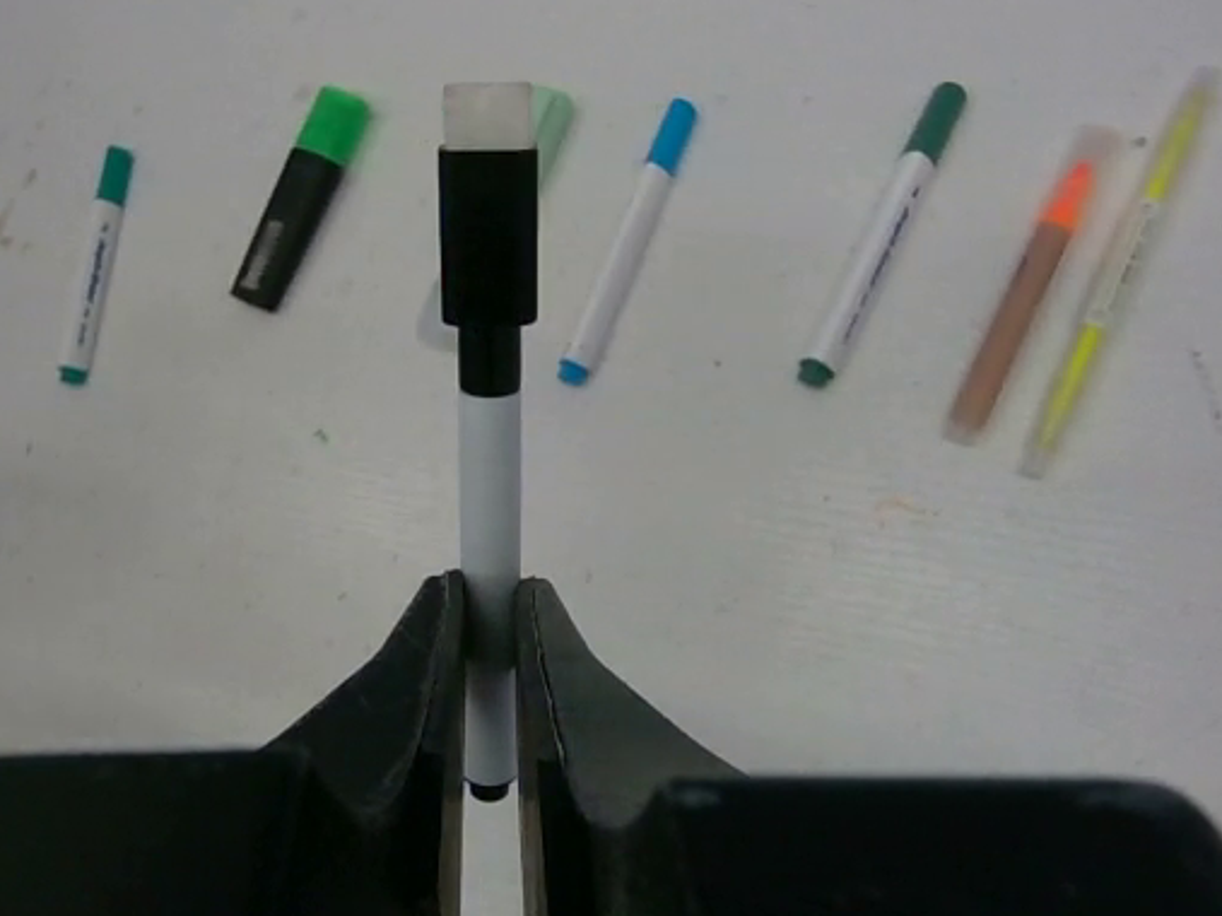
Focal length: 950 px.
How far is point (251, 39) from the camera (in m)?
0.470
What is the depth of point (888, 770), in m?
0.307
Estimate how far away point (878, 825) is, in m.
0.032
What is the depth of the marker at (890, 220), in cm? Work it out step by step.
Real span: about 12.4 cm
Edge pixels: (812, 385), (955, 84)
Span in the image = sqrt((955 - 812)^2 + (385 - 84)^2) = 333 px
Distance = focal length * real span / span in the image = 950 * 12.4 / 333 = 35.4 cm
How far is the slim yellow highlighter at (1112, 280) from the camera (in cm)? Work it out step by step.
Real span: about 15.6 cm
Edge pixels: (1026, 472), (1209, 68)
Span in the image = sqrt((1209 - 1026)^2 + (472 - 68)^2) = 444 px
Distance = focal length * real span / span in the image = 950 * 15.6 / 444 = 33.4 cm
